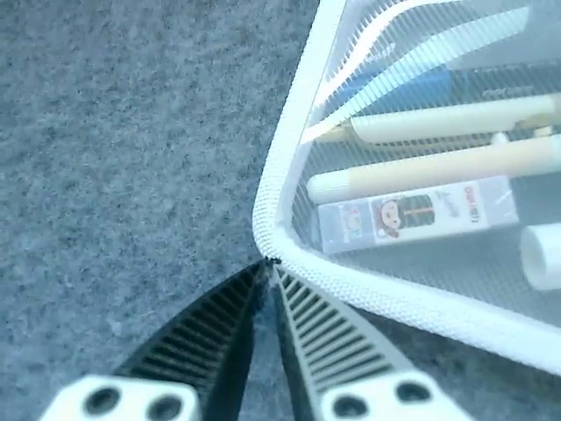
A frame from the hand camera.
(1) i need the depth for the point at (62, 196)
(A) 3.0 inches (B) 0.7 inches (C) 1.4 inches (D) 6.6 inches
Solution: D
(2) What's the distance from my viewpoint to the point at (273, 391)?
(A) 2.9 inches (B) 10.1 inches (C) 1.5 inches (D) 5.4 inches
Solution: D
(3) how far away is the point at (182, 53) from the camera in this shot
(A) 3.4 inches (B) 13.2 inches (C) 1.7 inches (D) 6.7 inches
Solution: D
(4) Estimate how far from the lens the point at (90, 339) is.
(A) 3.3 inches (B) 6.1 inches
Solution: B
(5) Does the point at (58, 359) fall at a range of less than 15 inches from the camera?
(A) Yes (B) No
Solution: A
